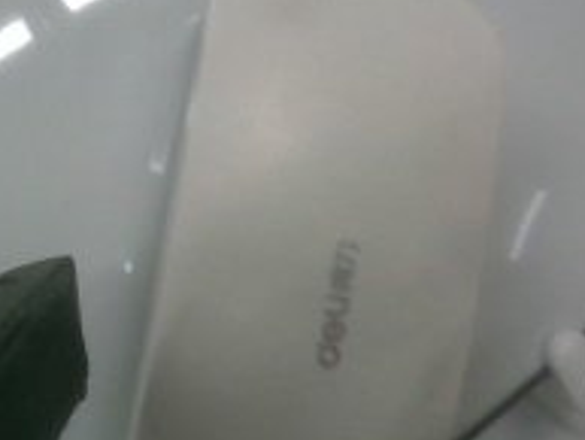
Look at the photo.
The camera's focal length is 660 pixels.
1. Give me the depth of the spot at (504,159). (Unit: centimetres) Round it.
16 cm
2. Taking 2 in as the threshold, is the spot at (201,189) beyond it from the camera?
Yep
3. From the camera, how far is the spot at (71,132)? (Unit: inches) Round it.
5 in
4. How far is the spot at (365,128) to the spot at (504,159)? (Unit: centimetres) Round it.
5 cm
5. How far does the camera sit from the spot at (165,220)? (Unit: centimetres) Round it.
13 cm
